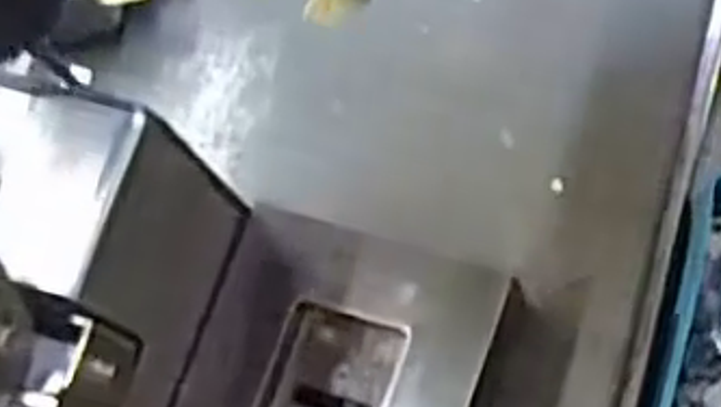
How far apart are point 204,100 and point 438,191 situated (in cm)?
7.1

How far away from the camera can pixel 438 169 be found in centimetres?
32.1

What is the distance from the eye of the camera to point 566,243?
0.308m

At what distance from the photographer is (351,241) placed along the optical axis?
29.4 cm

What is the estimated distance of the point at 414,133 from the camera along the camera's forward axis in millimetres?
326

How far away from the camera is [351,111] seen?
13.07 inches

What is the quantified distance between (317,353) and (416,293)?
2.9 cm

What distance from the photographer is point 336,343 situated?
294mm

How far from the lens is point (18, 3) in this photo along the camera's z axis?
0.712ft

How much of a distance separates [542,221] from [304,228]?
0.196ft

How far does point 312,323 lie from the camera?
0.972ft

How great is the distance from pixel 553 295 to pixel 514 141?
0.041 m

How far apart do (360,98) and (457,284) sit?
0.071 metres

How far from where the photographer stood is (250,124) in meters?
0.338

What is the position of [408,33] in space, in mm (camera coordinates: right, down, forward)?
(13, -45, 336)

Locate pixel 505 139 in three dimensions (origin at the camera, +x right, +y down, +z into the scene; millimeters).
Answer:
(37, -16, 319)

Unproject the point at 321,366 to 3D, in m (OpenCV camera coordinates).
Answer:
(-0.009, 0.038, 0.294)

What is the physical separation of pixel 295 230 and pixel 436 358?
1.83 inches
